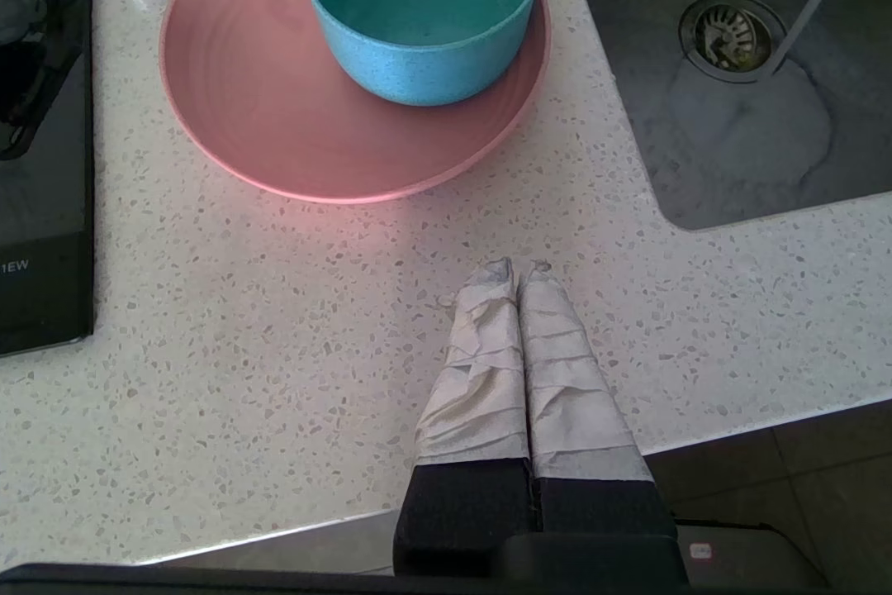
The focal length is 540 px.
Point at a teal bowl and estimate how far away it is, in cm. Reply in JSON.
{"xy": [424, 58], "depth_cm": 25.4}
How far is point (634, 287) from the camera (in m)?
0.277
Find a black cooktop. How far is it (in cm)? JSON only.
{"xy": [2, 166], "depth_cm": 28.7}
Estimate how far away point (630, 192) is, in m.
0.293
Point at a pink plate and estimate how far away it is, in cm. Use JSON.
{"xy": [274, 107], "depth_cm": 29.2}
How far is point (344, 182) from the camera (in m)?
0.272
